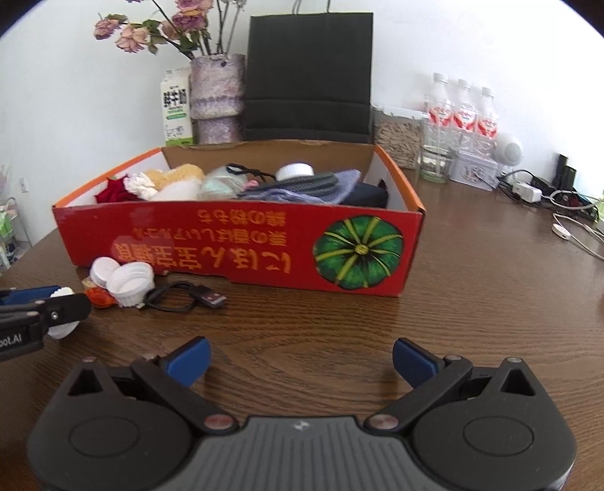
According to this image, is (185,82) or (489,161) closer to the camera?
(489,161)

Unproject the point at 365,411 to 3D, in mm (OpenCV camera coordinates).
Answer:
(33, 72, 132)

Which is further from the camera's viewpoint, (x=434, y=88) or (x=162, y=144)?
(x=162, y=144)

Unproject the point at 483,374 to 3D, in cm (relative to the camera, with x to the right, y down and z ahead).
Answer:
(5.9, 3.4, 7.4)

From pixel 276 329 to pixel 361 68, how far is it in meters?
0.49

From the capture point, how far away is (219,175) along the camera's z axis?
0.26 m

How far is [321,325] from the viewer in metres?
0.18

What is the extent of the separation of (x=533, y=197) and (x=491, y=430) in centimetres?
62.6

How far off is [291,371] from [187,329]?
7.7cm

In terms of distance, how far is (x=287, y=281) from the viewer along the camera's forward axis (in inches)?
8.06

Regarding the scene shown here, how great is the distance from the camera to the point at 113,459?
0.04m

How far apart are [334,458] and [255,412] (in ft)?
0.33

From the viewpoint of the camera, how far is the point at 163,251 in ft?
0.65

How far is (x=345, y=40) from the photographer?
15.22 inches

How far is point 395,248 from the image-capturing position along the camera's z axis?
0.18 m

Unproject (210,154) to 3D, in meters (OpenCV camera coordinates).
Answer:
(-0.135, -0.173, 0.369)

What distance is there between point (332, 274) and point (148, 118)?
781 mm

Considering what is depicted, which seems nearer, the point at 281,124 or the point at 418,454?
the point at 418,454

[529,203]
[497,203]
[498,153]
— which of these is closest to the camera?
[497,203]

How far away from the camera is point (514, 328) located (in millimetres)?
174

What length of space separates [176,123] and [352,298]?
0.61m

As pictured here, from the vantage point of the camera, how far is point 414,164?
51.6cm

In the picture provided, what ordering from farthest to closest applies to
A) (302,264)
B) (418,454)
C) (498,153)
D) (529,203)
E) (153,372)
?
1. (498,153)
2. (529,203)
3. (302,264)
4. (153,372)
5. (418,454)
